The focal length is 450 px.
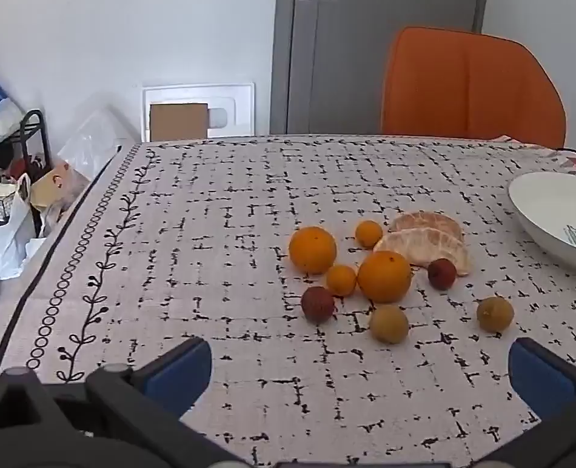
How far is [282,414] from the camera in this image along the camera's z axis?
25.0cm

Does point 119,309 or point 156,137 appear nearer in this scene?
point 119,309

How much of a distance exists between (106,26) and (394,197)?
5.233 feet

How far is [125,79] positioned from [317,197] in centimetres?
152.5

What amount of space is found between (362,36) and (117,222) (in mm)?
1546

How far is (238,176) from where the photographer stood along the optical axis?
0.521 meters

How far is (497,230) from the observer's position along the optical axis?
43.2cm

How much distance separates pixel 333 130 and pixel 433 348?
5.455 ft

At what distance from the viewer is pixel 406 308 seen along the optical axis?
0.331 m

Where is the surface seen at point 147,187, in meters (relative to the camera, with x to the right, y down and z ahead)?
(-0.163, -0.052, 0.499)

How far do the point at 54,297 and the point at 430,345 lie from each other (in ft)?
0.960

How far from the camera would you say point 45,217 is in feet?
5.189

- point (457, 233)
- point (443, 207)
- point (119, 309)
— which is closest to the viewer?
point (119, 309)

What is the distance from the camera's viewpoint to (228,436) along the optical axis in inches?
9.31

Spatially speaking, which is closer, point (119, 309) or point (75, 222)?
point (119, 309)

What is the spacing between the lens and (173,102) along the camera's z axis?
1737mm

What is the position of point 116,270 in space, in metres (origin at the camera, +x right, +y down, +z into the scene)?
(-0.147, 0.030, 0.363)

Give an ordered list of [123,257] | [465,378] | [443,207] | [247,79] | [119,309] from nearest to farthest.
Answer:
[465,378]
[119,309]
[123,257]
[443,207]
[247,79]

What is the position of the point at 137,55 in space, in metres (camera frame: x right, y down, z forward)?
(-0.625, -0.705, 1.651)

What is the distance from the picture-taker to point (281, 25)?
5.380ft

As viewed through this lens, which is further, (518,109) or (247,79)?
(247,79)

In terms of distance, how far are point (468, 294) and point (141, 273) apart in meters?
0.270

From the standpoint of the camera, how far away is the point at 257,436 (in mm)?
237
